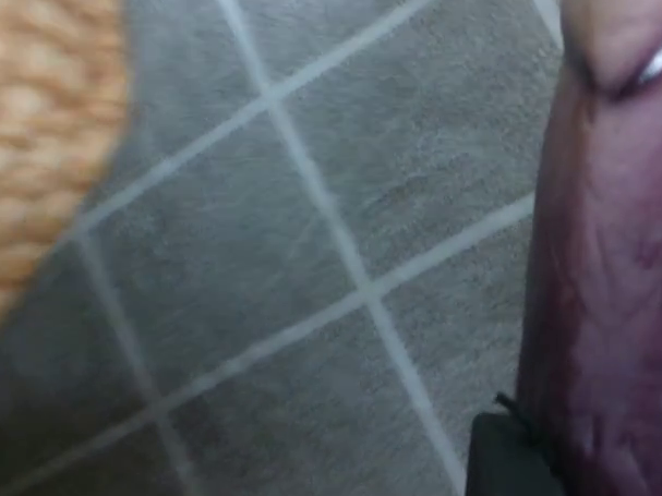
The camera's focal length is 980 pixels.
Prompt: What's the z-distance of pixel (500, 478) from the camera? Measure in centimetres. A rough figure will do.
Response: 10cm

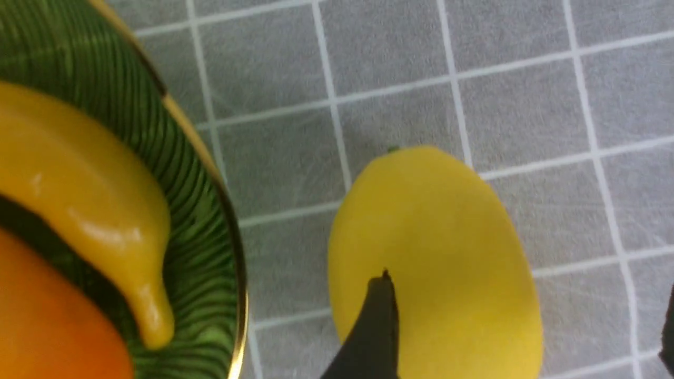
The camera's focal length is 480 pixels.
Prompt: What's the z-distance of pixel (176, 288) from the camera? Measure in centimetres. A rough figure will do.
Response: 19cm

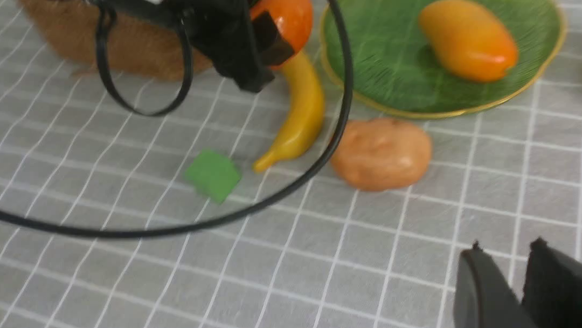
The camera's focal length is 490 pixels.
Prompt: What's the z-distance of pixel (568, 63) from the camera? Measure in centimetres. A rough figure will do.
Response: 50cm

